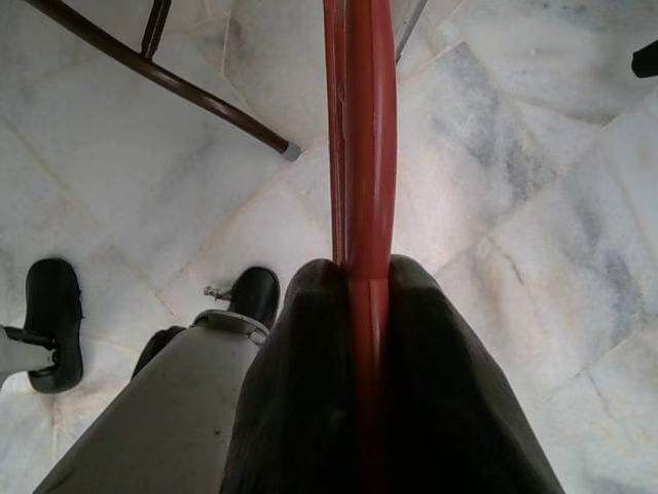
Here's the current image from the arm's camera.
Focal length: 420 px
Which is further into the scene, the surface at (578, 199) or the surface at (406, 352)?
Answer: surface at (578, 199)
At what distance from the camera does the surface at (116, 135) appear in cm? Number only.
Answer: 60.0
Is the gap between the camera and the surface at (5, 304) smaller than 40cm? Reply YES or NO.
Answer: NO
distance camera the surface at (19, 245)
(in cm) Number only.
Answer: 60.1
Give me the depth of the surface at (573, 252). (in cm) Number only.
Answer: 65.8
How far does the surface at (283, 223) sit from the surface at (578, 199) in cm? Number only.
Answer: 46.6
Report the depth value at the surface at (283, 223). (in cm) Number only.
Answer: 62.0
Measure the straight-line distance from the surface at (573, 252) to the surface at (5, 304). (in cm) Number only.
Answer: 86.7
